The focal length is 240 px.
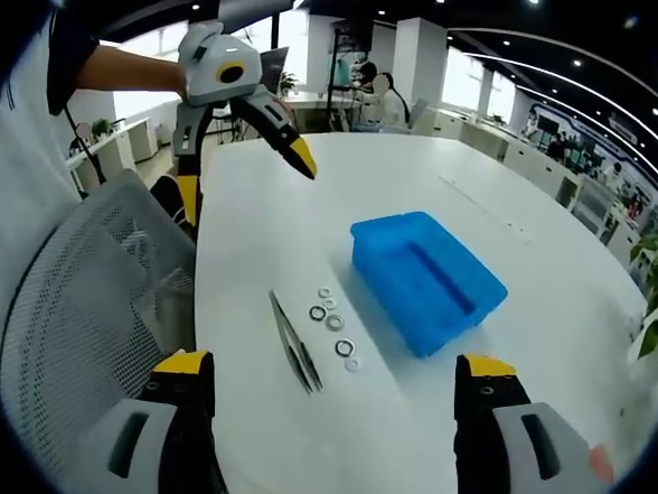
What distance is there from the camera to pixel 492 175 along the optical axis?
2.230 feet

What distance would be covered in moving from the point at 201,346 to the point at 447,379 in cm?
24.2

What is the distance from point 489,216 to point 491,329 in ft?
1.018

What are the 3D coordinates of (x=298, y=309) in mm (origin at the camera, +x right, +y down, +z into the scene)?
(-33, 66, 242)

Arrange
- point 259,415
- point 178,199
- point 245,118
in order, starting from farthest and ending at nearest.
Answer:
point 178,199, point 245,118, point 259,415

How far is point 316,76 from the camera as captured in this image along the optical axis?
314.4 cm

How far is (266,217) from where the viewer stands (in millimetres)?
371

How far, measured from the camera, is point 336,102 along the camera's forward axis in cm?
206.4

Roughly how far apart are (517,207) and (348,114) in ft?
7.189

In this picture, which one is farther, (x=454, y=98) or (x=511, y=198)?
(x=454, y=98)

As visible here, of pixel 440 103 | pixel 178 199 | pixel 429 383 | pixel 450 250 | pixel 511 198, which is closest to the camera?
pixel 429 383

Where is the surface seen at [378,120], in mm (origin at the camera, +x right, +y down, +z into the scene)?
(529, -1379, 2272)

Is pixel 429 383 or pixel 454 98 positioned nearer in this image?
pixel 429 383

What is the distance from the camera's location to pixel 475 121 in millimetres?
2422

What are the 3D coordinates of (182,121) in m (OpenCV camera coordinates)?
(-0.146, -0.124, 0.178)

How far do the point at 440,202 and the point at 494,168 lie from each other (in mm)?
580

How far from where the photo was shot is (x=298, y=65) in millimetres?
3015

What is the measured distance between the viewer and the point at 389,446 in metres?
0.136

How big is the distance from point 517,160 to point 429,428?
9.142ft

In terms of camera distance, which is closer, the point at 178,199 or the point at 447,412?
the point at 447,412

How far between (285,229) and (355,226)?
12.2 centimetres

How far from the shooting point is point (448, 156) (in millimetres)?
759

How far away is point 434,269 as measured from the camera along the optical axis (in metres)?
0.293
